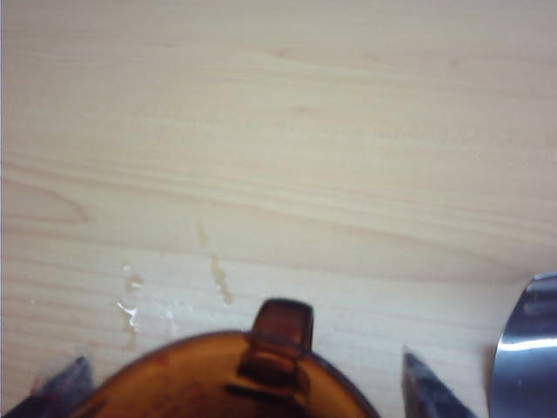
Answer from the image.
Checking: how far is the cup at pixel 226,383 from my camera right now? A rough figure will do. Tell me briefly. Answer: The cup at pixel 226,383 has a depth from the camera of 8 centimeters.
